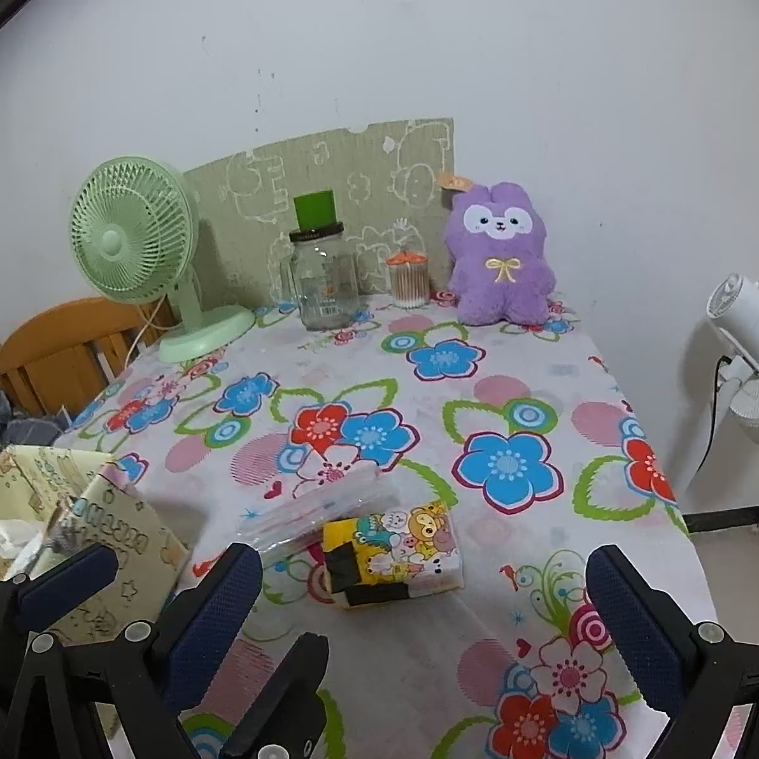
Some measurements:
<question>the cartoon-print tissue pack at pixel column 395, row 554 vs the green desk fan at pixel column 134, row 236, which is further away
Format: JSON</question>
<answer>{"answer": "green desk fan"}</answer>
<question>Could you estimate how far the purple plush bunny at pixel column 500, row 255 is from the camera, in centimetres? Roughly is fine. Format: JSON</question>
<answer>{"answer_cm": 45}</answer>
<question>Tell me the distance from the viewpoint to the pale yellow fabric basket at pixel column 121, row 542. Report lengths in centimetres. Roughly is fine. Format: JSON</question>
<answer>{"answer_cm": 17}</answer>
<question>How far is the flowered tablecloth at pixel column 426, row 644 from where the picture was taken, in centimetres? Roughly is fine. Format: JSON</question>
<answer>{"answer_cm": 19}</answer>
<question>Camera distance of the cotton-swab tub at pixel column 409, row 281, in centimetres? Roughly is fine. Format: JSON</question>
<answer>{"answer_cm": 52}</answer>
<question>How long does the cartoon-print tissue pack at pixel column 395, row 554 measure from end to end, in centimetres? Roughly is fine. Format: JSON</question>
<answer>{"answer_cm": 7}</answer>
